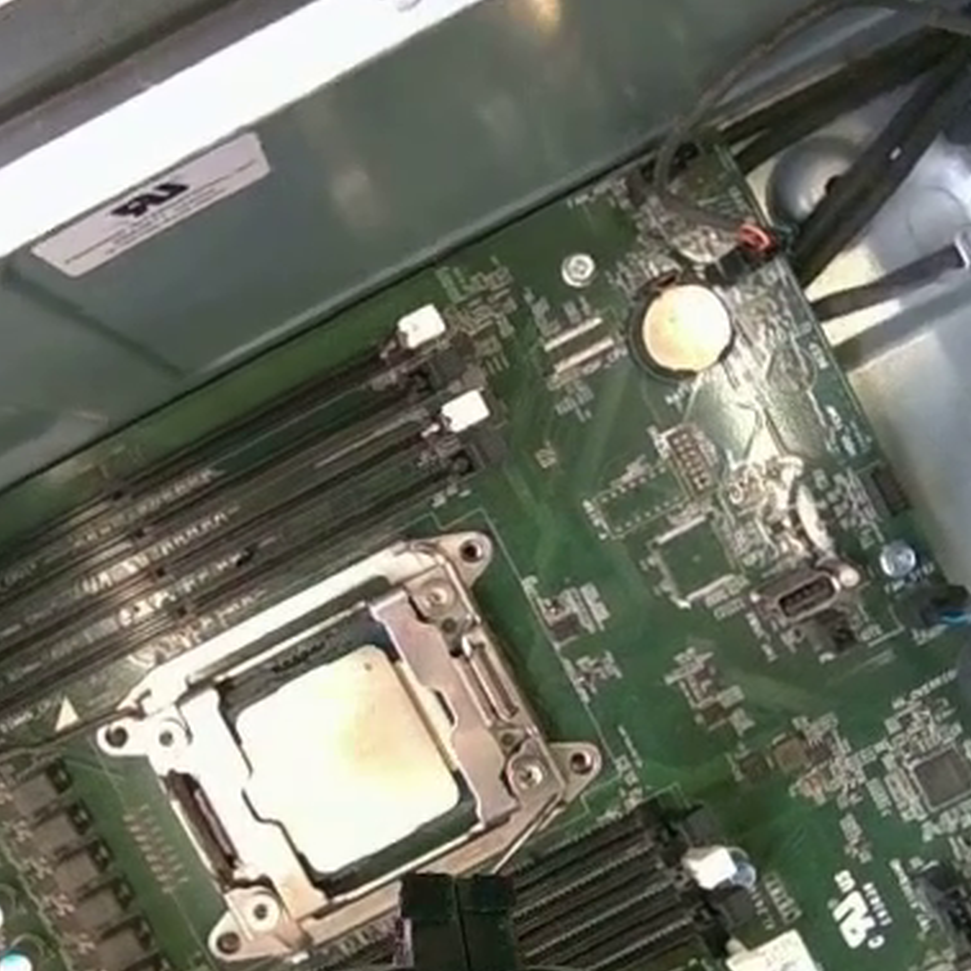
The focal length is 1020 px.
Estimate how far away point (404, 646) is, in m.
0.231
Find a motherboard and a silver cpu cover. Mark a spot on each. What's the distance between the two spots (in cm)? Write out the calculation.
Motherboard: at (535, 576), depth ≈ 23.8 cm
Silver cpu cover: at (348, 743), depth ≈ 23.2 cm
Offset across the image ≈ 5.7 cm
Depth offset = 23.8 - 23.2 = 0.6 cm
Straight-line distance = √(offset across the image² + depth offset²) = √(5.7² + 0.6²) = 5.7 cm
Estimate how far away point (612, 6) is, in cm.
14.0
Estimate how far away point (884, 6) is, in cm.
20.0
